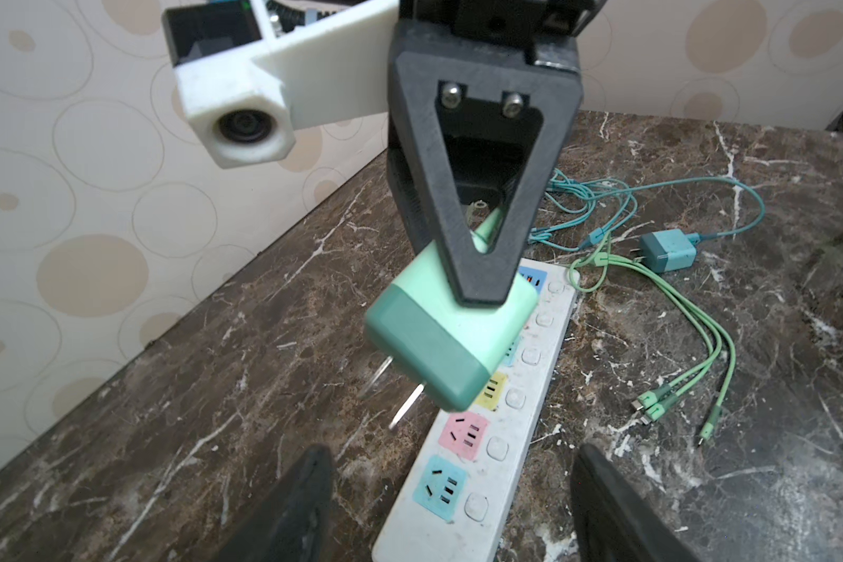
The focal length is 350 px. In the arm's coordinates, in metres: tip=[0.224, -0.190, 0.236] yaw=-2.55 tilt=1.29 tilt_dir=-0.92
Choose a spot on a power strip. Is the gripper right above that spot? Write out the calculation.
Power strip: pixel (443, 527)
Going straight down, the gripper lands: below the image
Gap right in the image ≈ -0.052 m
Gap up in the image ≈ 0.027 m
Image right, in the arm's axes = (cos(yaw), sin(yaw)) = (cos(-2.55), sin(-2.55)) = (-0.830, -0.558)
Image up, in the arm's axes = (-sin(yaw), cos(yaw)) = (0.558, -0.830)
Move = gap right × image right + gap up × image up = -0.052 × (-0.830, -0.558) + 0.027 × (0.558, -0.830) = (0.058, 0.007) m
New position = tip + move = (0.224, -0.190) + (0.058, 0.007) = (0.282, -0.183) m
Length of the move = √(0.058² + 0.007²) = 0.058 m
Lined up (within 0.02 m)? 0.058 ≥ 0.02, so no
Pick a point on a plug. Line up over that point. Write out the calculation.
Plug: pixel (668, 250)
Going straight down, the gripper lands: below the image
Gap right in the image ≈ 0.198 m
Gap up in the image ≈ 0.252 m
Image right, in the arm's axes = (cos(yaw), sin(yaw)) = (cos(-2.55), sin(-2.55)) = (-0.830, -0.558)
Image up, in the arm's axes = (-sin(yaw), cos(yaw)) = (0.558, -0.830)
Move = gap right × image right + gap up × image up = 0.198 × (-0.830, -0.558) + 0.252 × (0.558, -0.830) = (-0.024, -0.320) m
New position = tip + move = (0.224, -0.190) + (-0.024, -0.320) = (0.200, -0.510) m
Length of the move = √((-0.024)² + (-0.320)²) = 0.321 m
Lined up already (within 0.02 m)? 0.321 ≥ 0.02, so no
